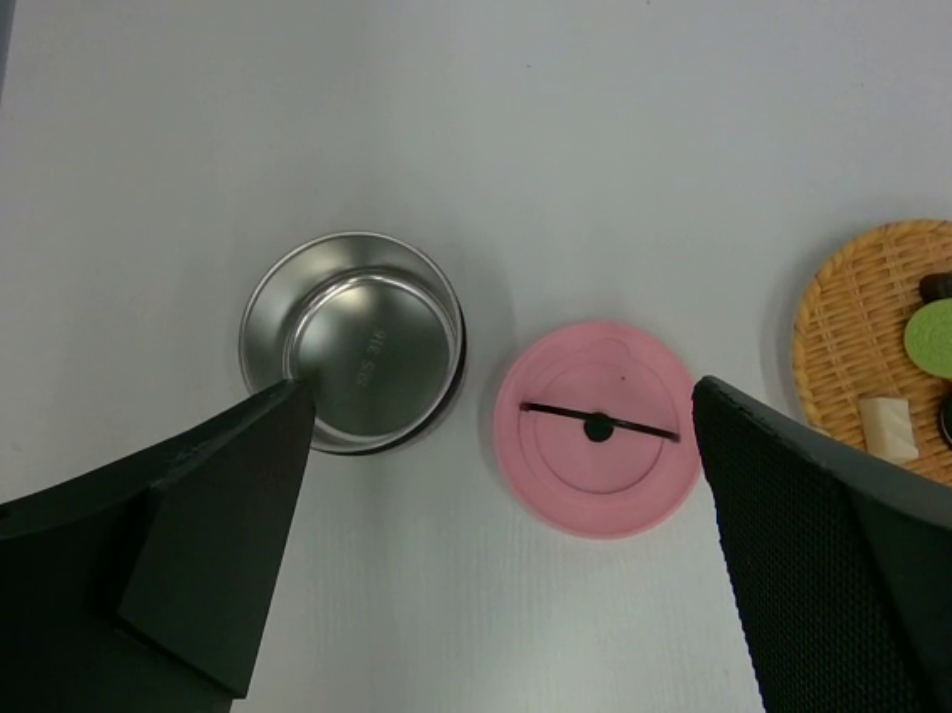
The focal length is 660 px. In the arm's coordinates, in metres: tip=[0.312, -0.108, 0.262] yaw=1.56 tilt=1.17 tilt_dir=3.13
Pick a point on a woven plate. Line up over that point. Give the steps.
Woven plate: at (860, 301)
Spot straight below the gripper: (507, 465)
Error right in the picture ≈ 0.212 m
Error up in the picture ≈ 0.094 m
Picture right, in the arm's axes = (cos(yaw), sin(yaw)) = (cos(1.56), sin(1.56)) = (0.011, 1.000)
Picture up, in the arm's axes = (-sin(yaw), cos(yaw)) = (-1.000, 0.011)
Move = error right × picture right + error up × picture up = 0.212 × (0.011, 1.000) + 0.094 × (-1.000, 0.011) = (-0.092, 0.213) m
Target = tip + move = (0.312, -0.108) + (-0.092, 0.213) = (0.220, 0.105) m
Distance to move = √((-0.092)² + 0.213²) = 0.232 m
Already lined up (within 0.02 m)? 0.232 ≥ 0.02, so no
